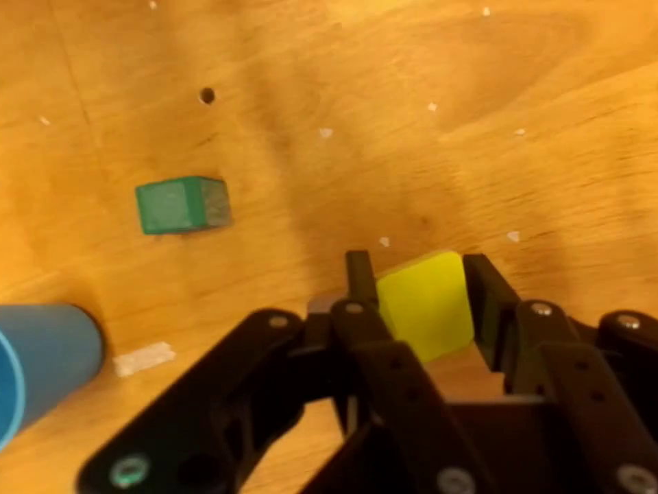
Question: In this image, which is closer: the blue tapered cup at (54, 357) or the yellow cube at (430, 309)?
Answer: Looks like the yellow cube.

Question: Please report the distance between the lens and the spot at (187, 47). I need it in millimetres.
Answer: Looks like 307 millimetres.

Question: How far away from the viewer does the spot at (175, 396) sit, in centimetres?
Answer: Somewhere near 9.3 centimetres.

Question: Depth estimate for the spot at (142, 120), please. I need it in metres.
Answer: It's 0.314 metres away.

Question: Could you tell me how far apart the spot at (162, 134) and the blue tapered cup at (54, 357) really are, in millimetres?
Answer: roughly 143 millimetres

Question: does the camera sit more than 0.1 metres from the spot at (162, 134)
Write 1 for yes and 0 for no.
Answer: 1

